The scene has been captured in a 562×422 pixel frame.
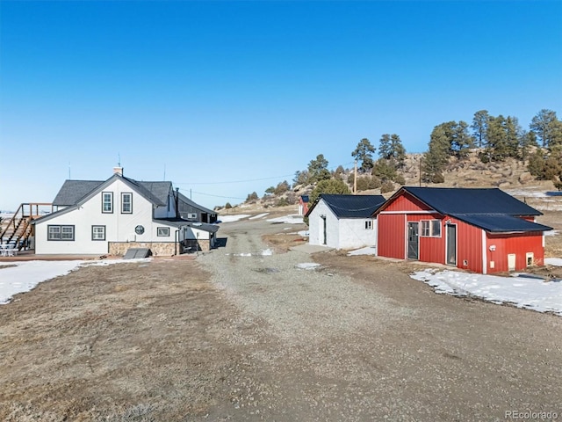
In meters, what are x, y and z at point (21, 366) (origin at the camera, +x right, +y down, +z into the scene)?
(-4.97, 2.97, 7.06)

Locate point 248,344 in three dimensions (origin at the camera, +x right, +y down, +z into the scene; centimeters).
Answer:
(-72, 297, 824)

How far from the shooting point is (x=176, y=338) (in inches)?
340

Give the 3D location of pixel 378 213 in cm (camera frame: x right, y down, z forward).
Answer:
(659, 15, 2505)

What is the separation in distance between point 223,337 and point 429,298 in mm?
7745

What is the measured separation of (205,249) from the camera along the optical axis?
101 feet

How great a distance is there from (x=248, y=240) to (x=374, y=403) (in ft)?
109

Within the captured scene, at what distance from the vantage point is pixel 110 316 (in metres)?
10.7

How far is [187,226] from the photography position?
30062 mm

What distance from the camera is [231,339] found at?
28.0ft

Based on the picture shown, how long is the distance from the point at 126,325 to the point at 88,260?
57.1 feet

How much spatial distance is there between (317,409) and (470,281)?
487 inches

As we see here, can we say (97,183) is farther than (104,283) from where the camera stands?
Yes

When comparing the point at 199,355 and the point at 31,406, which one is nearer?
the point at 31,406

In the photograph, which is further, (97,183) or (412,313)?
(97,183)

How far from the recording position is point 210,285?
51.4 feet

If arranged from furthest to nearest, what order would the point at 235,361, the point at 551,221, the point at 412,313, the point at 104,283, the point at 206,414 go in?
the point at 551,221, the point at 104,283, the point at 412,313, the point at 235,361, the point at 206,414

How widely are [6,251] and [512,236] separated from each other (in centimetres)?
3278

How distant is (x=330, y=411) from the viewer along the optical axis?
5324 millimetres

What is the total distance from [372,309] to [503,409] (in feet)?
19.5

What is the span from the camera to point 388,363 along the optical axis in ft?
23.0

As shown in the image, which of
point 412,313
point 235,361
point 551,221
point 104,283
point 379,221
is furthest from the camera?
point 551,221

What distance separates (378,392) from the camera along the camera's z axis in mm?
5867
